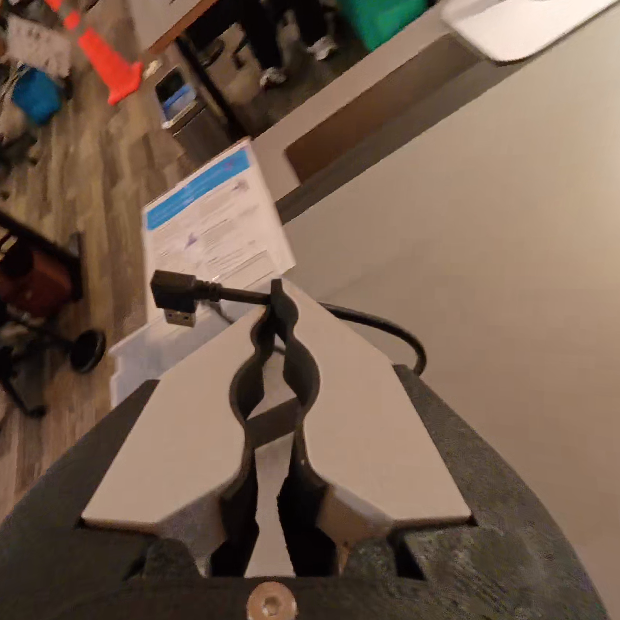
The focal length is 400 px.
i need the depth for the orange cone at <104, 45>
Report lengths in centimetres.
Approx. 283.9 centimetres

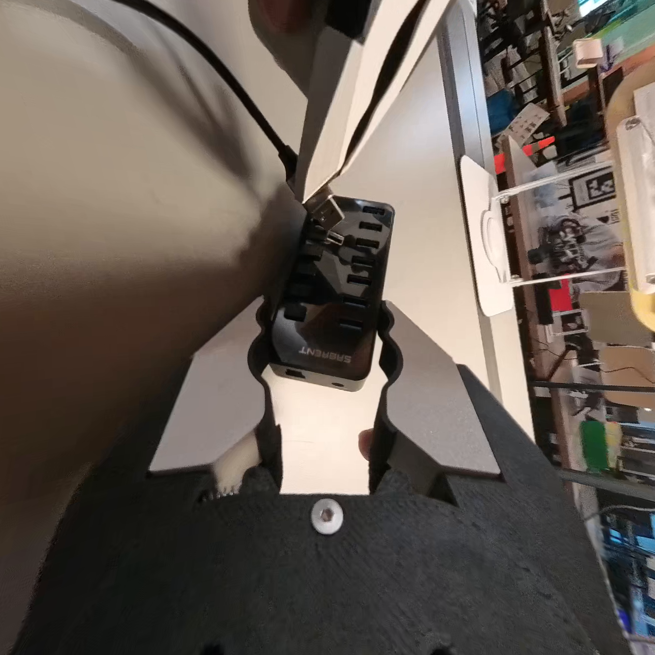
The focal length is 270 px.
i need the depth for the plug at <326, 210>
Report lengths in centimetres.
Approx. 14.4 centimetres

